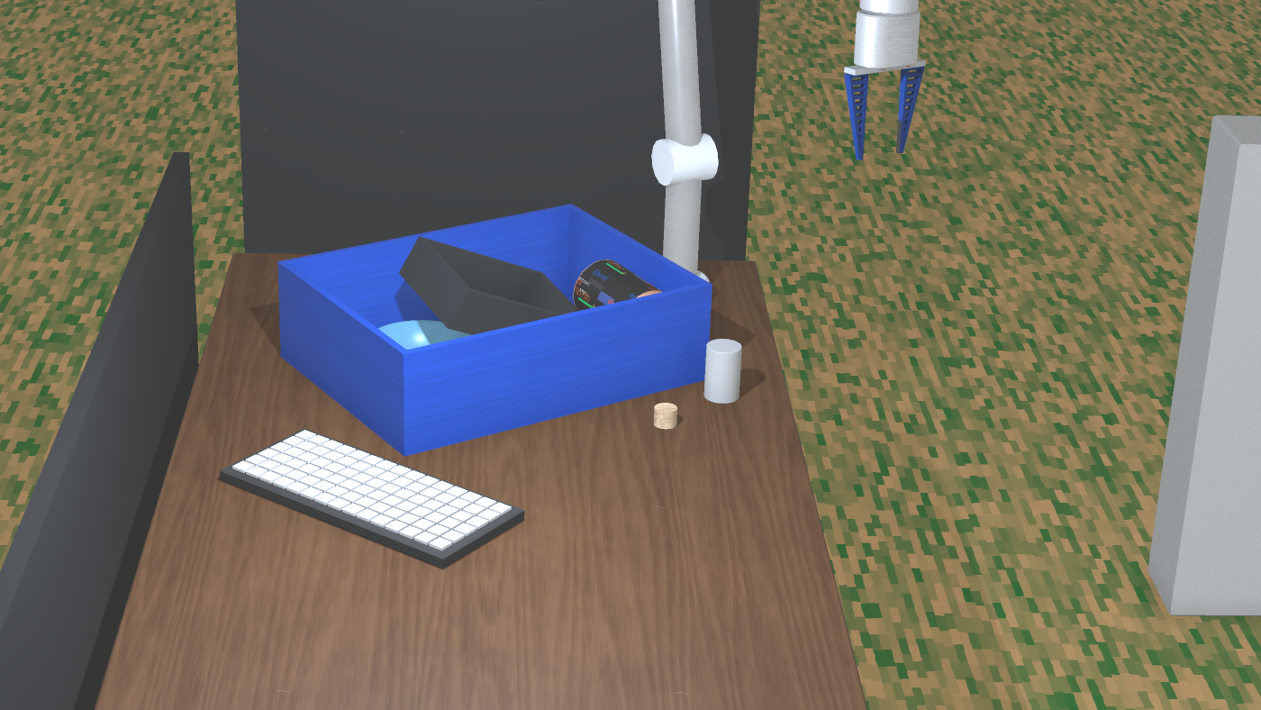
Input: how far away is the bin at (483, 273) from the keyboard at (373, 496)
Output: 0.45 m
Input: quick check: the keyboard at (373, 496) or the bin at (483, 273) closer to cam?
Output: the keyboard
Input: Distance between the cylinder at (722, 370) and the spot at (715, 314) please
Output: 0.26 m
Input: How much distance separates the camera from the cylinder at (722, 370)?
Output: 2.62 m
